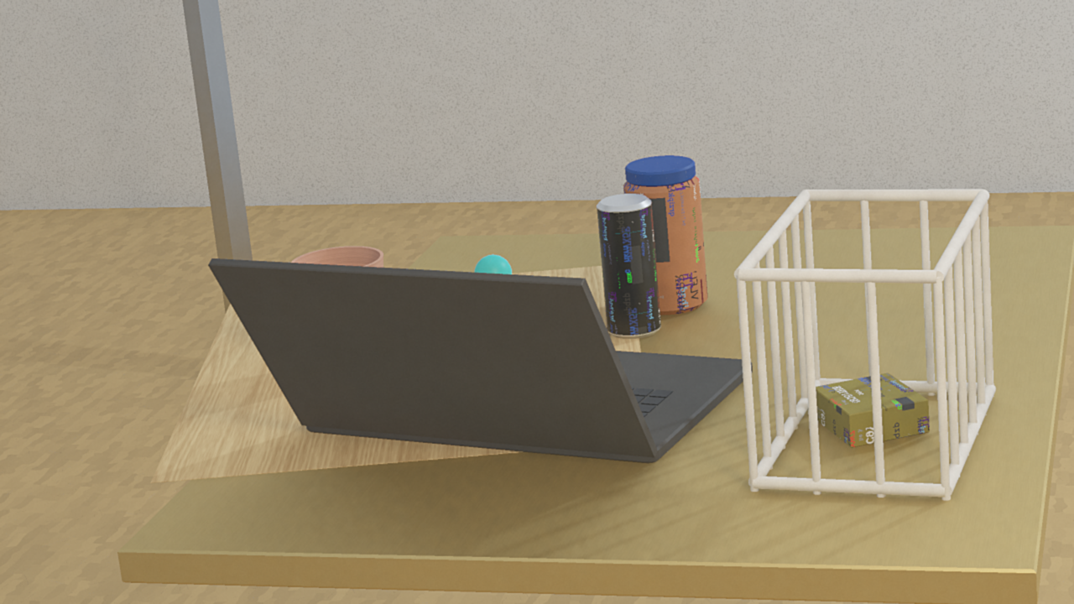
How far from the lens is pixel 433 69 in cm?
546.5

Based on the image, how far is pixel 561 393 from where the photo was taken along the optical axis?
185.9 centimetres

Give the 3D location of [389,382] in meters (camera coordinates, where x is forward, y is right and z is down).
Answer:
(1.934, -0.125, 0.068)

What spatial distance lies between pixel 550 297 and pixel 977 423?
38.8 cm

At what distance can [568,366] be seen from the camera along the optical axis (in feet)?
5.99

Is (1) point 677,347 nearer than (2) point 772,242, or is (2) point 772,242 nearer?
(2) point 772,242

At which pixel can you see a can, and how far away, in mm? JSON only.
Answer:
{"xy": [628, 266], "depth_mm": 2182}

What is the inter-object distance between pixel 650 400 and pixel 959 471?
0.31 meters

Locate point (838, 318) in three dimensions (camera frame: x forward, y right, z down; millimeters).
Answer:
(2213, 294, 16)

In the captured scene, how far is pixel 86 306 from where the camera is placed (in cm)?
498.3

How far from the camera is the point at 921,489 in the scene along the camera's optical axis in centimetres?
176.5

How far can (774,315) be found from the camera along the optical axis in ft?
6.11

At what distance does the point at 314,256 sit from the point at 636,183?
324mm

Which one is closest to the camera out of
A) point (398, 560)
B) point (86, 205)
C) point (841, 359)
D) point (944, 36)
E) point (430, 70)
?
point (398, 560)

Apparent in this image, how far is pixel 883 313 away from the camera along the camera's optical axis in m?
2.21

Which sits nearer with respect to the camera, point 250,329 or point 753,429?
point 753,429

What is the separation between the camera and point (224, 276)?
189.7cm

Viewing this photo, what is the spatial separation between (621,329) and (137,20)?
3.67 m

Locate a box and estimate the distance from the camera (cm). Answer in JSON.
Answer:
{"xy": [855, 410], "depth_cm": 188.4}
